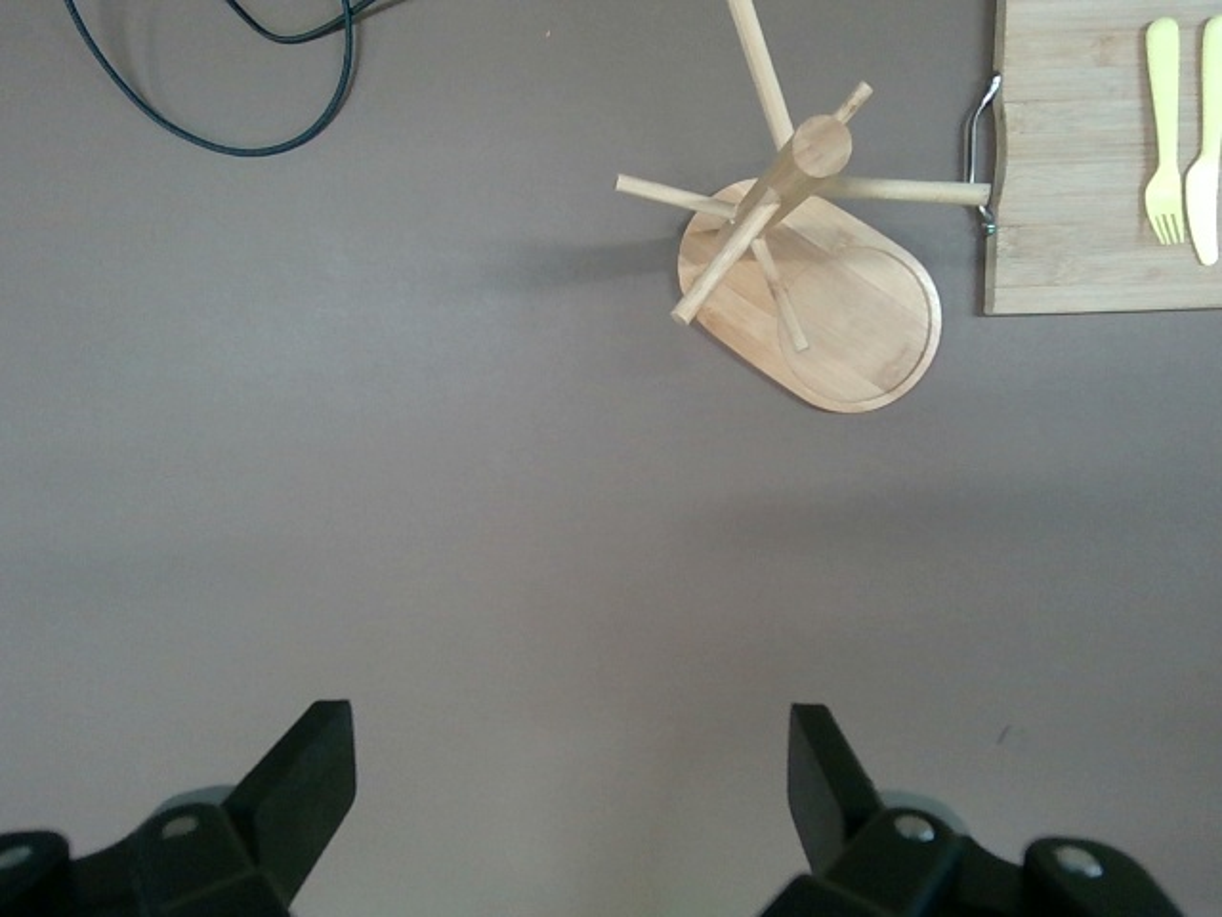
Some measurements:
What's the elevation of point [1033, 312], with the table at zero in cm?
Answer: Its height is 1.5 centimeters.
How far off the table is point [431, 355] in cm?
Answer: It's 0.0 centimeters up.
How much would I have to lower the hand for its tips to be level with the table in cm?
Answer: The drop is 45.1 centimeters.
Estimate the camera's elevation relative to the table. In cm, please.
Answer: It's 60.4 centimeters up.
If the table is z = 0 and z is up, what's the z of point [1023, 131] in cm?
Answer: Its height is 1.7 centimeters.
